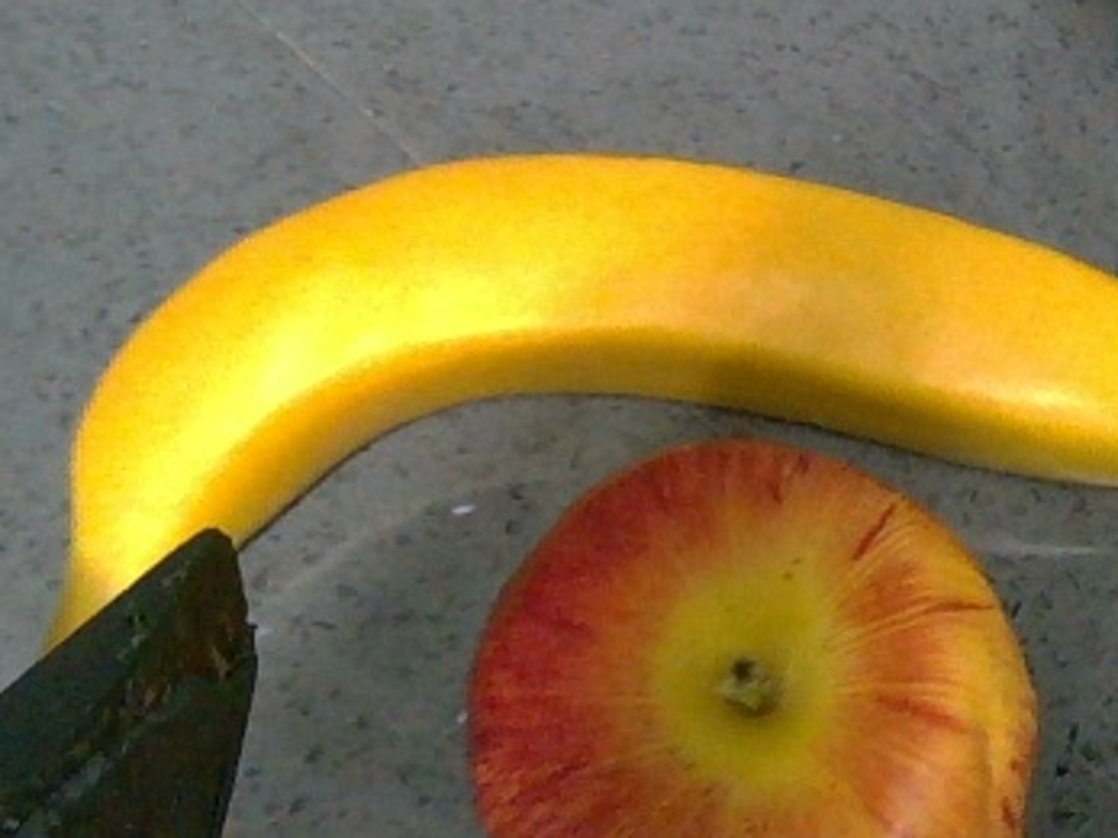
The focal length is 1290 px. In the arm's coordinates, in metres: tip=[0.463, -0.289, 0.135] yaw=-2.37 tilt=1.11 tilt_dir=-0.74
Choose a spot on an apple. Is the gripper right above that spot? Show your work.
Apple: at (755, 730)
Going straight down, the gripper lands at: (762, 702)
Gap right in the image ~ -0.001 m
Gap up in the image ~ -0.003 m
Image right, in the arm's axes = (cos(yaw), sin(yaw)) = (cos(-2.37), sin(-2.37)) = (-0.717, -0.697)
Image up, in the arm's axes = (-sin(yaw), cos(yaw)) = (0.697, -0.717)
Move = gap right * image right + gap up * image up = -0.001 * (-0.717, -0.697) + (-0.003) * (0.697, -0.717) = (-0.001, 0.003) m
New position = tip + move = (0.463, -0.289) + (-0.001, 0.003) = (0.462, -0.286) m
Length of the move = sqrt((-0.001)**2 + 0.003**2) = 0.003 m
Lined up (within 0.02 m)? 0.003 < 0.02, so yes
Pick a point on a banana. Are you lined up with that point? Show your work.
Banana: at (645, 307)
Going straight down, the gripper lands at: (762, 702)
Gap right in the image ~ -0.016 m
Gap up in the image ~ 0.068 m
Image right, in the arm's axes = (cos(yaw), sin(yaw)) = (cos(-2.37), sin(-2.37)) = (-0.717, -0.697)
Image up, in the arm's axes = (-sin(yaw), cos(yaw)) = (0.697, -0.717)
Move = gap right * image right + gap up * image up = -0.016 * (-0.717, -0.697) + 0.068 * (0.697, -0.717) = (0.059, -0.038) m
New position = tip + move = (0.463, -0.289) + (0.059, -0.038) = (0.522, -0.327) m
Length of the move = sqrt(0.059**2 + (-0.038)**2) = 0.070 m
Lined up (within 0.02 m)? 0.070 >= 0.02, so no
